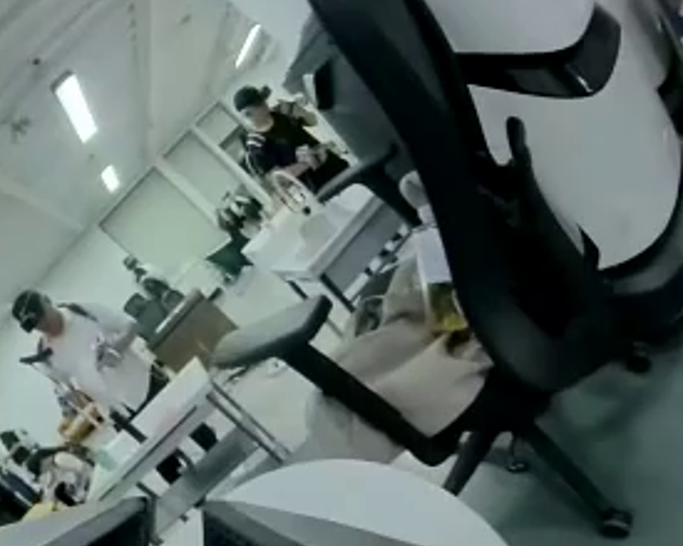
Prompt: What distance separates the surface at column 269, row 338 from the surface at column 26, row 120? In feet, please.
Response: 8.6

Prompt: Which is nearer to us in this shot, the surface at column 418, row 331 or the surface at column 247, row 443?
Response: surface at column 418, row 331

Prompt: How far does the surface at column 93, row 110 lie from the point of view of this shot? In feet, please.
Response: 10.9

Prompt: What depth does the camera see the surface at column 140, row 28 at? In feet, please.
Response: 9.5

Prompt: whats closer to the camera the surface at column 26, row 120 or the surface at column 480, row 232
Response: surface at column 480, row 232

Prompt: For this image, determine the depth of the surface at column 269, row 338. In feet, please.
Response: 1.7

